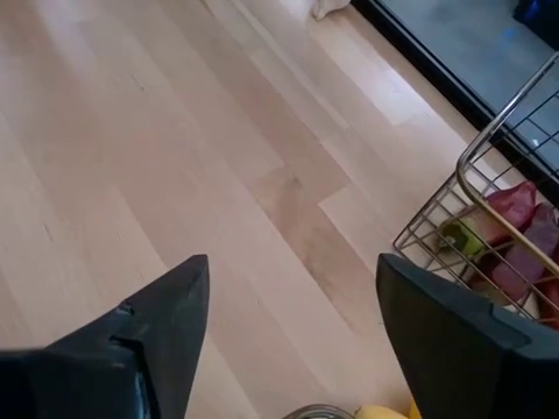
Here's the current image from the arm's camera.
From the camera's viewpoint, the farther of the surface at [424, 120] and the surface at [366, 397] is the surface at [424, 120].
The Euclidean distance from the surface at [271, 73] to the surface at [366, 397] measures 31 cm.
Straight-line distance, the surface at [411, 354] to the surface at [424, 120]: 38 cm.
Seen from the camera, the surface at [199, 93] lies at a depth of 36 cm.
From where the picture was taken, the surface at [211, 348] is about 26 cm away.
Between the surface at [271, 73] and the surface at [459, 340], the one closer to the camera is the surface at [459, 340].
The surface at [411, 354] lies at roughly 9 cm from the camera.
